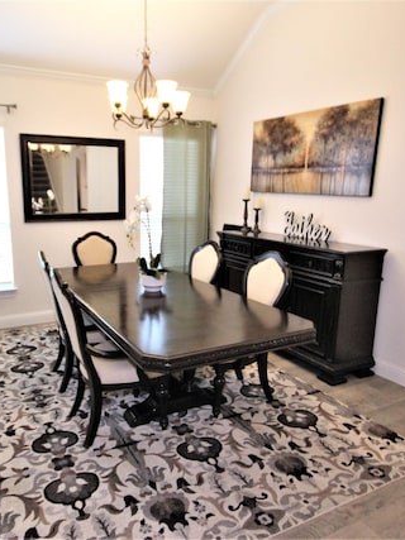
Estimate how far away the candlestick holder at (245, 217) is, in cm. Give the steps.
Edge pixels: (246, 197), (246, 233)
Real size: about 38.0 cm
Size in the image = 233 - 197 = 36 px
Focal length: about 410 px
Depth = focal length * real size / size in the image = 410 * 38.0 / 36 = 432.8 cm
